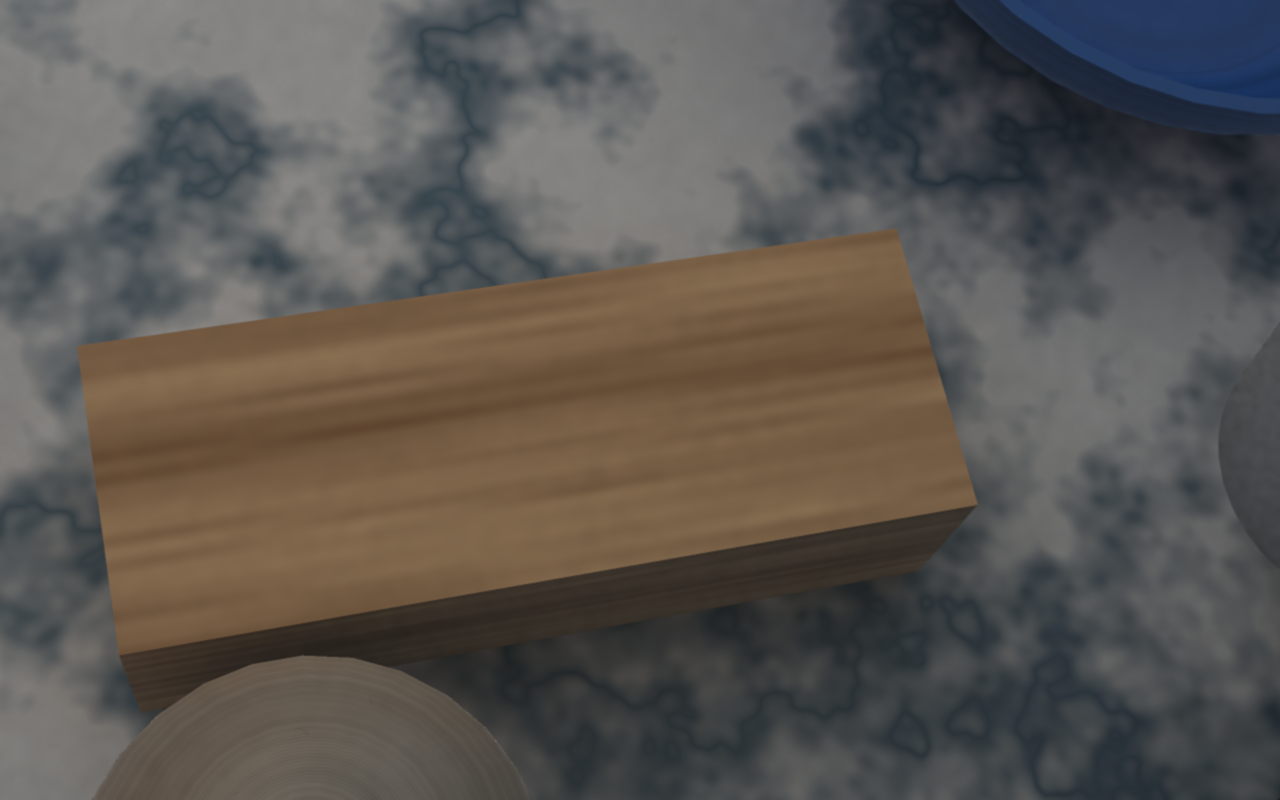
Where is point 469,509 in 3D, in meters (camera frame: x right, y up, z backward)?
(-0.026, -0.017, -0.306)

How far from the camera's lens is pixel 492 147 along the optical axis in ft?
1.215

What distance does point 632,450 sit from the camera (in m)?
0.314

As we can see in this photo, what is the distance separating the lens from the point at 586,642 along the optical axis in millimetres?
338

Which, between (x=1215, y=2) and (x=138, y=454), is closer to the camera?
(x=138, y=454)

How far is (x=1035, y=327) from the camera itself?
372mm

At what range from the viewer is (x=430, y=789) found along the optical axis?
263mm

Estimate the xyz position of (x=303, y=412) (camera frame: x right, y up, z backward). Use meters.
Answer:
(-0.051, -0.002, -0.309)

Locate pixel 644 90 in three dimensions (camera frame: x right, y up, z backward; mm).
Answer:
(1, 58, -379)

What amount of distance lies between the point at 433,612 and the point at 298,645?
21mm

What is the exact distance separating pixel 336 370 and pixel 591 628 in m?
0.063

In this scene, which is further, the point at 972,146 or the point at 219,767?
the point at 972,146

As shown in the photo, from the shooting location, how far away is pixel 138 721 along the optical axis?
1.058 feet

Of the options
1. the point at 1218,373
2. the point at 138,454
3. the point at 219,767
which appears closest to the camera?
the point at 219,767

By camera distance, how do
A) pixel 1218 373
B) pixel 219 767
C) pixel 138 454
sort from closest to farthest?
1. pixel 219 767
2. pixel 138 454
3. pixel 1218 373

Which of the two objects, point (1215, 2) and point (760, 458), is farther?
point (1215, 2)

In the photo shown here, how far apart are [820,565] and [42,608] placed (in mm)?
127

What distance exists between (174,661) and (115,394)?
4.1 centimetres

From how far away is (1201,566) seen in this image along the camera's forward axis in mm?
359

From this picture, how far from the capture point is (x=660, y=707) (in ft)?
1.100

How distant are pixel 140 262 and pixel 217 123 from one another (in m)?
0.031

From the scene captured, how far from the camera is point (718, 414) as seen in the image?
1.044 feet

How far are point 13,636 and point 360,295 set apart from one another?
0.082m
